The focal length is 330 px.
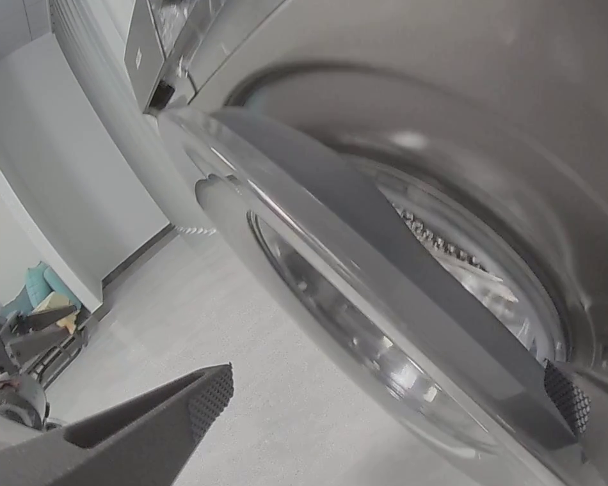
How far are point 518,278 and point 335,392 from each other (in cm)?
79.2

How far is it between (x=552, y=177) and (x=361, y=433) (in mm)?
770

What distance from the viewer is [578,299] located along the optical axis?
0.467 feet

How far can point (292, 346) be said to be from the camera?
112.3 centimetres

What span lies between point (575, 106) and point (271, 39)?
0.509 feet

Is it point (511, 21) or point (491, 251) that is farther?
point (491, 251)

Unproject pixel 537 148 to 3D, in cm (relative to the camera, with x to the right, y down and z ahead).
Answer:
(8.7, -3.5, 10.2)

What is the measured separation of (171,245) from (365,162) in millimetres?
3642

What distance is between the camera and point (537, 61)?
81 millimetres

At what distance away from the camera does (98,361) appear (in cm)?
205.0

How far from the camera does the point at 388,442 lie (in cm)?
65.9

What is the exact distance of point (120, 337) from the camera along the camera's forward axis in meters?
2.176

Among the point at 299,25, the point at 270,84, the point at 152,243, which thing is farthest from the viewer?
the point at 152,243

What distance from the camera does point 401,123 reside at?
5.91 inches

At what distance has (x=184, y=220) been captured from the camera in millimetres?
3348

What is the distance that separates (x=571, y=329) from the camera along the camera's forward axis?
162 mm

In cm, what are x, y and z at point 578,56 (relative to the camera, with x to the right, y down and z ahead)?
(8.2, -5.7, 6.9)

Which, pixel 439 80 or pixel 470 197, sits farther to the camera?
pixel 470 197

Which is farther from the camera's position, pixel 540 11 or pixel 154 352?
pixel 154 352

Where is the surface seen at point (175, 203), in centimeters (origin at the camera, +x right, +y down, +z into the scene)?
(-123.5, -35.4, 316.9)

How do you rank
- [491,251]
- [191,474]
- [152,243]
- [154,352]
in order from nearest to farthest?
1. [491,251]
2. [191,474]
3. [154,352]
4. [152,243]

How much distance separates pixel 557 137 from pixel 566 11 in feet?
0.151

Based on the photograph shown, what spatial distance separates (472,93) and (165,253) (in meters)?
3.584
